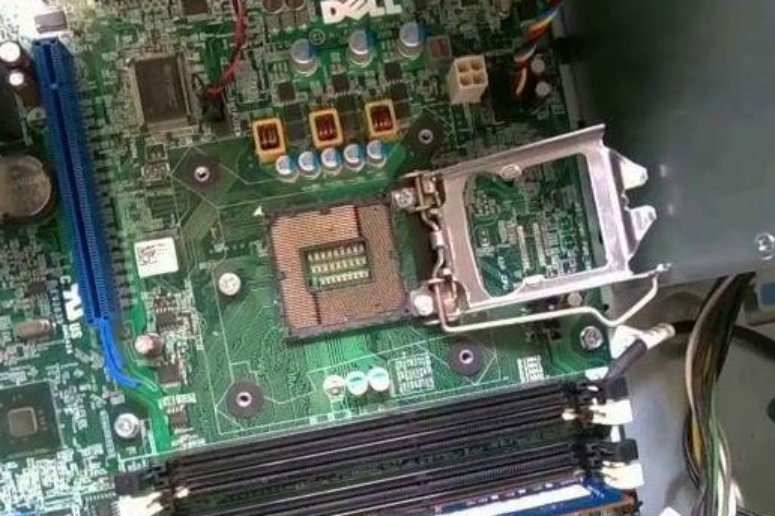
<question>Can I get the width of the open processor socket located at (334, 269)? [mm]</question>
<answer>39</answer>
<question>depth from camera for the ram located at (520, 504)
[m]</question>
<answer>0.177</answer>
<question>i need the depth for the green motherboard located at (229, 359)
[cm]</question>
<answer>19.4</answer>
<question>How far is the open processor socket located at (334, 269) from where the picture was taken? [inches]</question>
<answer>7.7</answer>
